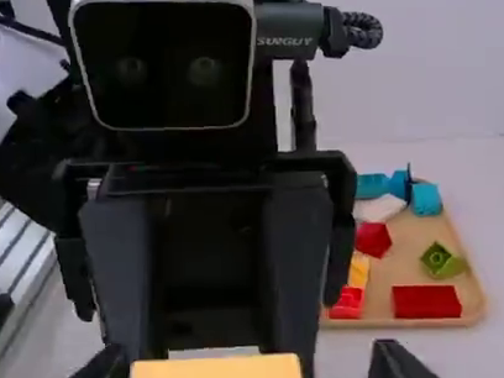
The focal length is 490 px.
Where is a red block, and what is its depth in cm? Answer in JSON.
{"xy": [423, 302], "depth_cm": 49.1}
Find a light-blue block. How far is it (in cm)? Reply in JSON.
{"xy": [428, 204], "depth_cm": 63.2}
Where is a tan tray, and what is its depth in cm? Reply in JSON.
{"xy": [414, 234], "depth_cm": 61.1}
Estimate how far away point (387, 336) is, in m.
0.49
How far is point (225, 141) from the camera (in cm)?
15.9
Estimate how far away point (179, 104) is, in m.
0.13
